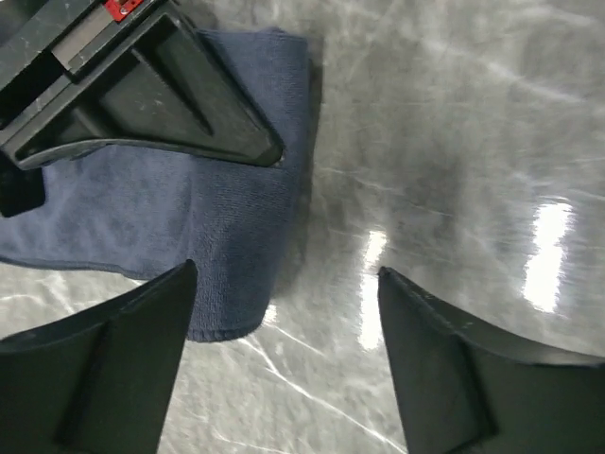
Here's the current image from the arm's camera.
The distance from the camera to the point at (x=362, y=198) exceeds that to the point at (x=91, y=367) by 11.8 cm.
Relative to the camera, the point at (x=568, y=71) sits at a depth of 15.4 cm.
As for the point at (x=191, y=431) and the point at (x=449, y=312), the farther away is the point at (x=191, y=431).
